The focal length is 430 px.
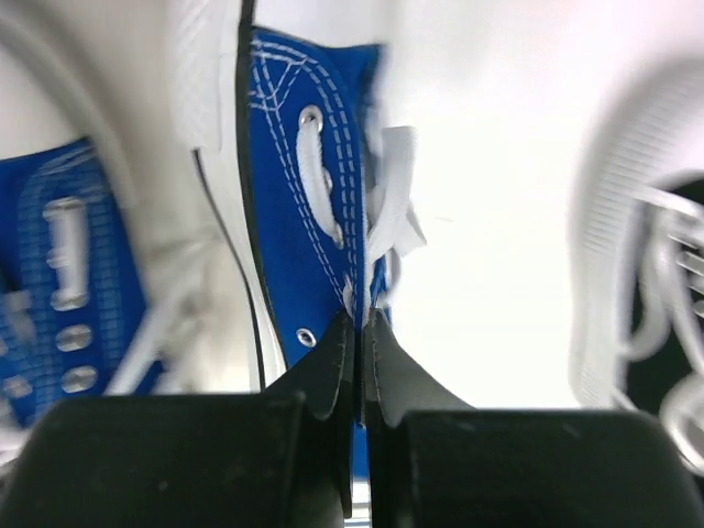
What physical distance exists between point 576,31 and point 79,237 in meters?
0.249

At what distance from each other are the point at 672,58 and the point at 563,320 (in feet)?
0.554

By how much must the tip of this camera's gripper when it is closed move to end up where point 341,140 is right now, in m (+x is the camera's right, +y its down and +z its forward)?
(-0.007, -0.064, 0.007)

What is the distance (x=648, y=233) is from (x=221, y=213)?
22.4cm

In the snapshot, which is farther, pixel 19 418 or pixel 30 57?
pixel 19 418

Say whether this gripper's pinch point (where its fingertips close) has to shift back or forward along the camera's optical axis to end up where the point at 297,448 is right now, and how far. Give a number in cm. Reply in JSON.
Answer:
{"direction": "back", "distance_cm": 11.1}

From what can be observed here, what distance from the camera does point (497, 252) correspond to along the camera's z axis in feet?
0.865

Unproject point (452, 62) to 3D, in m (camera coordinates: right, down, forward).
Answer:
(0.047, -0.099, 0.210)

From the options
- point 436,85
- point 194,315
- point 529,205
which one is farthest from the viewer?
point 529,205

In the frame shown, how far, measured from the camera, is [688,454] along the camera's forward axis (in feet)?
0.849

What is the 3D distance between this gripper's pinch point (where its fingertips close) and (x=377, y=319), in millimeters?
21

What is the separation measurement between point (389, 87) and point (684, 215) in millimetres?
169

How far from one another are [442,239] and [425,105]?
0.076m

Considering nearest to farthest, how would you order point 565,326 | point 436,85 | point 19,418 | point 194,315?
point 19,418
point 436,85
point 194,315
point 565,326

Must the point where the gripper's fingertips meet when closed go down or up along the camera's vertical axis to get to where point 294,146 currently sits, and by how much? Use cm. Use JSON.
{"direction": "up", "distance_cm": 6.4}

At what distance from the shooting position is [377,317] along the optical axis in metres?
0.132

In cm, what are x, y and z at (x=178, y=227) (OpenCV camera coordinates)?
(-8.9, -1.9, 21.4)

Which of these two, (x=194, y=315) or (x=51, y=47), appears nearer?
(x=51, y=47)

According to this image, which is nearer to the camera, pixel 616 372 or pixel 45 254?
pixel 45 254

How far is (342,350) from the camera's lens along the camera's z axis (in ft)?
0.334

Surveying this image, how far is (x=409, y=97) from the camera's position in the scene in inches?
8.35

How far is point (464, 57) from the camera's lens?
21.0cm

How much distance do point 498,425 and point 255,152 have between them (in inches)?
6.38

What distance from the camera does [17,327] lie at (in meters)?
0.160

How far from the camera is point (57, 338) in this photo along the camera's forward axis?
0.162m

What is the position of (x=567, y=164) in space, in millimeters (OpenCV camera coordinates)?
(121, -58, 247)

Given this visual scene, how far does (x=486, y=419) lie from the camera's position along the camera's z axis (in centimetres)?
3.2
